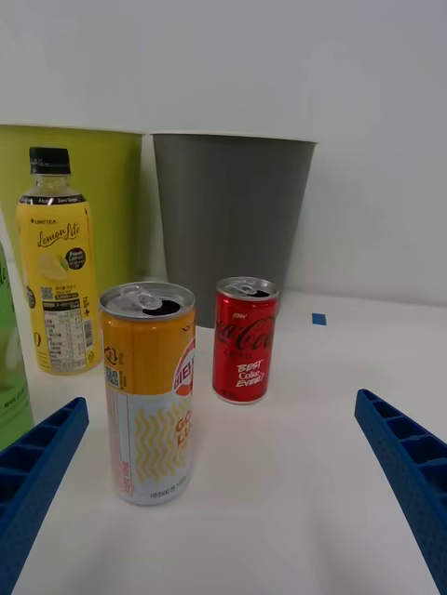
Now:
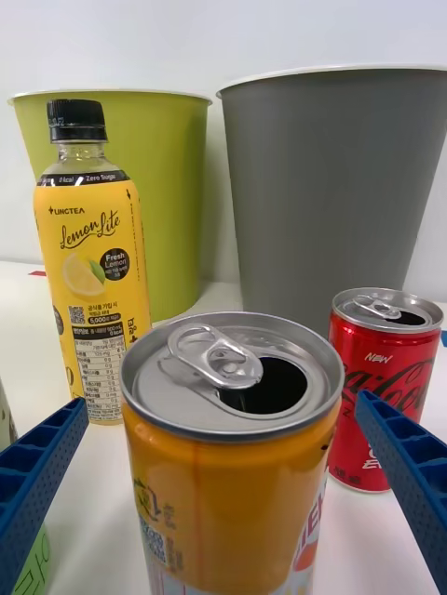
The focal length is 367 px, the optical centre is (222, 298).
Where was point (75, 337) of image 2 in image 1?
[45, 309]
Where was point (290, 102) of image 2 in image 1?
[198, 151]
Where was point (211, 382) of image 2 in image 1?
[139, 307]
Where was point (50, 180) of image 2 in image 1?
[30, 200]
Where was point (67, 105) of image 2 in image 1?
[45, 151]
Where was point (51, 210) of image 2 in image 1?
[32, 221]
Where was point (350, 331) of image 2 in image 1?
[226, 301]
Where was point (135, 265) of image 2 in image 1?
[89, 260]
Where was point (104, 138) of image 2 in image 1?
[69, 172]
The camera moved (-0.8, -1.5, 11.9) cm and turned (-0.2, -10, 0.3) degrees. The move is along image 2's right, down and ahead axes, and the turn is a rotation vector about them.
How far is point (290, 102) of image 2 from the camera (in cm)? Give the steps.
In image 1: (198, 151)
Lens distortion: small
Corrected for the turn = (198, 151) rotated by (0.2, 10, -0.3) degrees = (261, 149)
Shift in y = 149 − 102 = 47 px
Pixels from centre = 149 − 298 = -149 px
Depth = (focal length × move down − pixels from centre × move ahead) / shift = (367 × (-1.5) − (-149) × 11.9) / 47 = (-550.5 − (-1773.1)) / 47 = 1222.6 / 47 = 26.0 cm
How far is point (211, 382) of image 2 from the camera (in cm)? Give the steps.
In image 1: (139, 307)
Lens distortion: small
Corrected for the turn = (139, 307) rotated by (0.2, 10, -0.3) degrees = (204, 306)
Shift in y = 306 − 382 = -76 px
Pixels from centre = 306 − 298 = 8 px
Depth = (focal length × move down − pixels from centre × move ahead) / shift = (367 × (-1.5) − 8 × 11.9) / (-76) = (-550.5 − 95.2) / (-76) = -645.7 / (-76) = 8.5 cm
